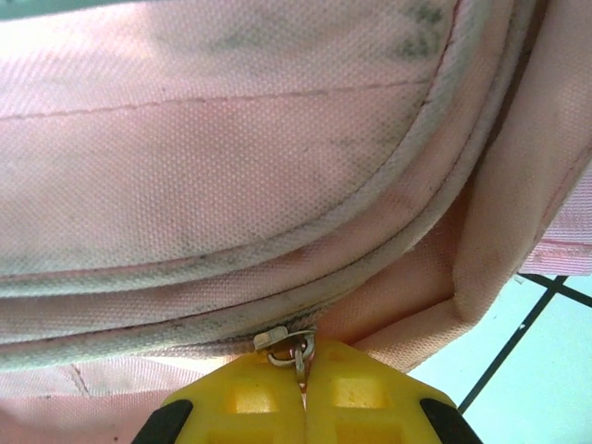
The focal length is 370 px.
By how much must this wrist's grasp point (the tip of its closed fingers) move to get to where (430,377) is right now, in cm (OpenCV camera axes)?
(6.2, 3.8, 8.0)

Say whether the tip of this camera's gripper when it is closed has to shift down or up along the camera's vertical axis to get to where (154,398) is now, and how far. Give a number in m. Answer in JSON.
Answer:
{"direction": "down", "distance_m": 0.023}

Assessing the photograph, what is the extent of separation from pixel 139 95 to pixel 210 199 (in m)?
0.025

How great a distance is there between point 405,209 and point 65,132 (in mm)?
71

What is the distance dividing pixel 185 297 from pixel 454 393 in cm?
15.3

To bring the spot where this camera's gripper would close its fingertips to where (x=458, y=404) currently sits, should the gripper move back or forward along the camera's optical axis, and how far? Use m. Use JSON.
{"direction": "forward", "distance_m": 0.082}

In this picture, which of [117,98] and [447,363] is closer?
[117,98]

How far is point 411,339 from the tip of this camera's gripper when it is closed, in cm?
2.9

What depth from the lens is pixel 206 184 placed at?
0.072 m

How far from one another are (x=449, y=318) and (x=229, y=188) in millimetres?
66

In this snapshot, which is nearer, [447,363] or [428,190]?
[428,190]

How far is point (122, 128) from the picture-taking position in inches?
2.83

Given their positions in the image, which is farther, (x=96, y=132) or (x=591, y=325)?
(x=591, y=325)

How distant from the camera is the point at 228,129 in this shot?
0.072 m

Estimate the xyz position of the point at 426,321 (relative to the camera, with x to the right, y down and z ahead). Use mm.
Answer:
(35, 25, 96)

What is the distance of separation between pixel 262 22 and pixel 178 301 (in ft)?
0.189

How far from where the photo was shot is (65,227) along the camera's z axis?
0.071 metres

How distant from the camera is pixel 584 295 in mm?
150

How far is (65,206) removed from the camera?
0.071m

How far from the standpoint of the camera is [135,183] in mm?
72

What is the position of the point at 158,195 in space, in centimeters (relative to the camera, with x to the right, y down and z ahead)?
(-2.7, -0.6, 7.2)

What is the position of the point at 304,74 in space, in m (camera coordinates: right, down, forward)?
(0.002, -0.029, 0.070)

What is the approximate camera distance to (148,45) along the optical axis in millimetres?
71

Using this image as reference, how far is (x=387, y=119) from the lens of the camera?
71mm
